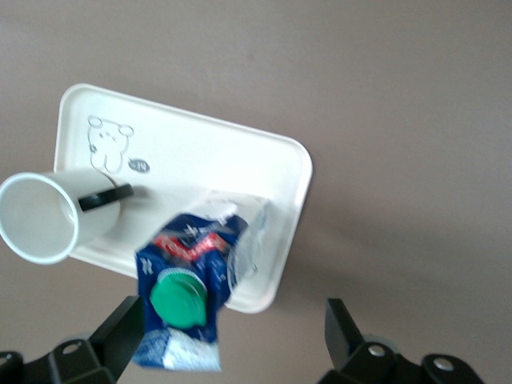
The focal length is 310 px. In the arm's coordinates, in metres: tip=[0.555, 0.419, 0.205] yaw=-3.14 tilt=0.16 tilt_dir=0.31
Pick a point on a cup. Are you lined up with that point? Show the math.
Cup: pixel (52, 211)
Spot straight below the gripper: (273, 215)
Gap right in the image ~ -0.269 m
Gap up in the image ~ 0.003 m
Image right, in the arm's axes = (cos(yaw), sin(yaw)) = (cos(-3.14), sin(-3.14)) = (-1.000, -0.002)
Image up, in the arm's axes = (-sin(yaw), cos(yaw)) = (0.002, -1.000)
Move = gap right * image right + gap up * image up = -0.269 * (-1.000, -0.002) + 0.003 * (0.002, -1.000) = (0.269, -0.002) m
New position = tip + move = (0.555, 0.419) + (0.269, -0.002) = (0.824, 0.417) m
Length of the move = sqrt(0.269**2 + (-0.002)**2) = 0.269 m
Lined up (within 0.02 m)? 0.269 >= 0.02, so no
